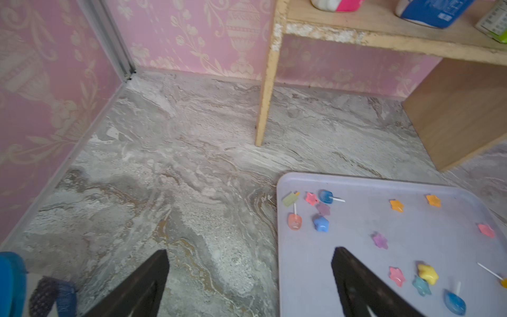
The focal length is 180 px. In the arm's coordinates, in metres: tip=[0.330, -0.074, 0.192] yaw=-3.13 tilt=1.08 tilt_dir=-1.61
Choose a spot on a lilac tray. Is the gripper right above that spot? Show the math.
Lilac tray: at (435, 236)
Spot straight below the gripper: (237, 276)
Gap right in the picture ~ 0.321 m
Gap up in the picture ~ 0.053 m
Picture right, in the arm's axes = (cos(yaw), sin(yaw)) = (cos(-3.13), sin(-3.13)) = (-1.000, -0.012)
Picture up, in the arm's axes = (-sin(yaw), cos(yaw)) = (0.012, -1.000)
Move = gap right * picture right + gap up * picture up = 0.321 * (-1.000, -0.012) + 0.053 * (0.012, -1.000) = (-0.320, -0.057) m
Target = tip + move = (0.330, -0.074) + (-0.320, -0.057) = (0.010, -0.131) m
Distance to move = sqrt((-0.320)**2 + (-0.057)**2) = 0.325 m
Lined up (within 0.02 m)? 0.325 >= 0.02, so no
